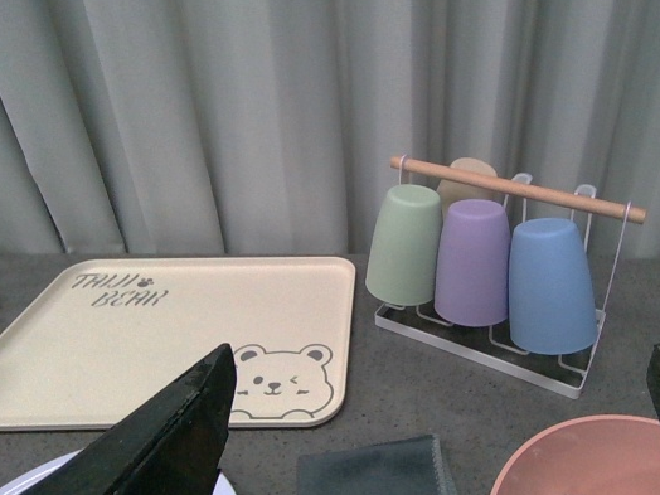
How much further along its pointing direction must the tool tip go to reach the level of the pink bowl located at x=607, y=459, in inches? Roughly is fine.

~6 in

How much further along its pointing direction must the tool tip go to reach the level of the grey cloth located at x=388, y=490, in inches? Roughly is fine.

~6 in

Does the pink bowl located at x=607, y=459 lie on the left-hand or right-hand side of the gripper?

Right

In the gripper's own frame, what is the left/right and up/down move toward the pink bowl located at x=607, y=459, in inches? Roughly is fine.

Right by 5 in, then down by 9 in

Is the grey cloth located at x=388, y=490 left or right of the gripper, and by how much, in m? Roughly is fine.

Left by 0.01 m

